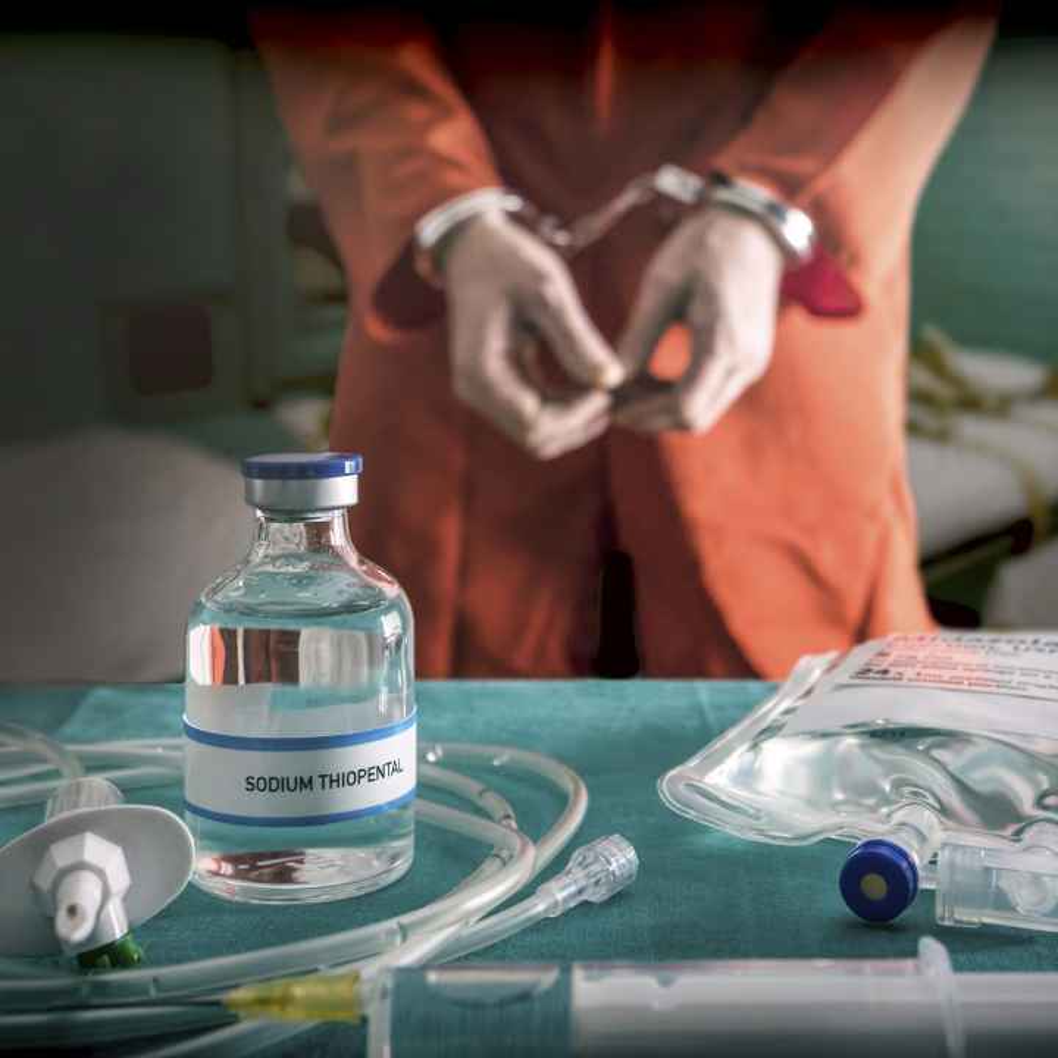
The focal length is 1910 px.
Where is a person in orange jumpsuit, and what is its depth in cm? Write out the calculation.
Pixel: (647, 470)
Edge pixels: (576, 12), (706, 670)
Span in pixels = √((706 − 576)² + (670 − 12)²) = 671 px
True span ≈ 46.0 cm
Distance = focal length × true span / span in pixels = 1910 × 46.0 / 671 = 130.9 cm
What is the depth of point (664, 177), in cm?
129.6
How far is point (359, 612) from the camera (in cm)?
76.0
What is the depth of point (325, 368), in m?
1.315
